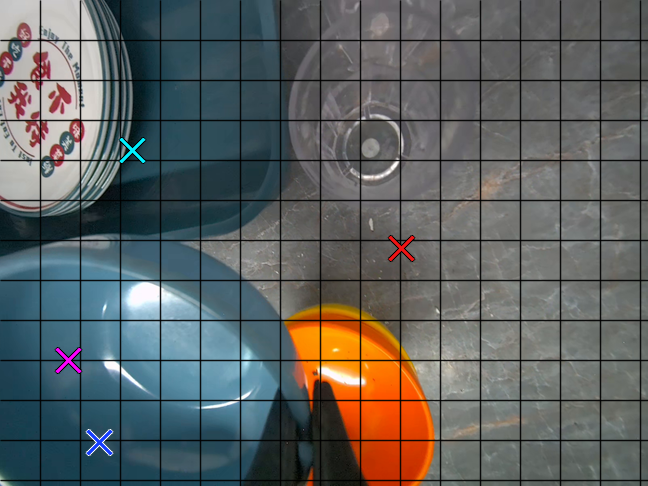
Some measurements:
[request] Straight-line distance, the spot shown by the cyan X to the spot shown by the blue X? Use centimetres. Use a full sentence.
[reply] As the crow flies, the spot shown by the cyan X to the spot shown by the blue X is 22.6 cm.
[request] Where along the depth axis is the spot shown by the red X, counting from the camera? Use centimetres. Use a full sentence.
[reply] From the viewpoint of this photo, the spot shown by the red X is 22.2 cm away.
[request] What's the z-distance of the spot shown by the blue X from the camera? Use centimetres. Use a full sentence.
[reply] As far as I can tell, the spot shown by the blue X is 10.7 cm from the camera.
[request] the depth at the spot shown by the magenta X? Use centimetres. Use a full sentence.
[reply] The distance from the camera to the spot shown by the magenta X is 10.2 cm.
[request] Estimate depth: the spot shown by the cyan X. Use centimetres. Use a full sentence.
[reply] The range from the camera to the spot shown by the cyan X is 24.1 cm.
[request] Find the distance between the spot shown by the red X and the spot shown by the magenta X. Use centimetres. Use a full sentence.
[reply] The estimated distance from the spot shown by the magenta X to the spot shown by the red X is 20.7 cm.
